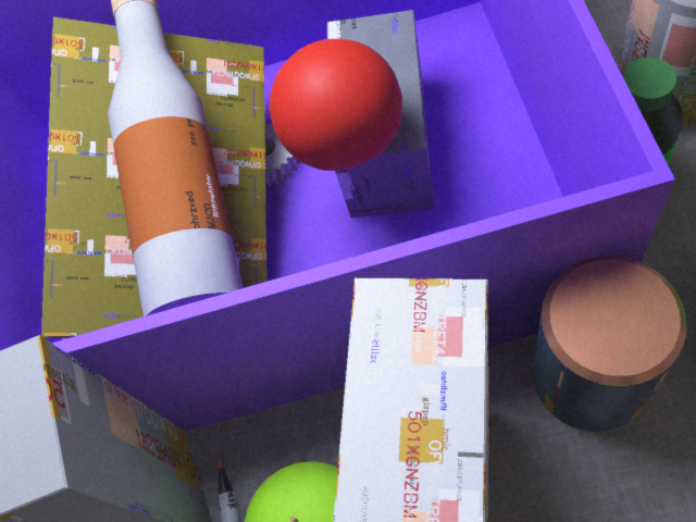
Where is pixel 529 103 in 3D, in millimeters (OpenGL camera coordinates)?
(137, 119, -588)

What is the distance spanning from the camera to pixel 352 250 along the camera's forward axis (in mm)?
575

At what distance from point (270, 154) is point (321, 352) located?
0.642 feet

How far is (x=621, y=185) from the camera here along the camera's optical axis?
0.38 m

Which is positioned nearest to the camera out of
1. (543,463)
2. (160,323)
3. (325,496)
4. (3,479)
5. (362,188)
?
(3,479)

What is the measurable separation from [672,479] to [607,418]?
6.3cm

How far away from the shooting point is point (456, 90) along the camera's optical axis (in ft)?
2.04

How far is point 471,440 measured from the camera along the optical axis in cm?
29.5

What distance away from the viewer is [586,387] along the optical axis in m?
0.42

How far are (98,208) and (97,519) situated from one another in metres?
0.21

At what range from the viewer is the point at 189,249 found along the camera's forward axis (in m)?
0.44

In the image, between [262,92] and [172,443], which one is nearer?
[172,443]

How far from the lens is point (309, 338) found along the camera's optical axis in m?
0.44

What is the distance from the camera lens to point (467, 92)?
61.9 centimetres

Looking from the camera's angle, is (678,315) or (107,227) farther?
(107,227)

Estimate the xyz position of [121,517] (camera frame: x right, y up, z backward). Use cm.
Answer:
(-11.3, -12.7, -38.8)

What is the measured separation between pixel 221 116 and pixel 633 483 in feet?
1.19
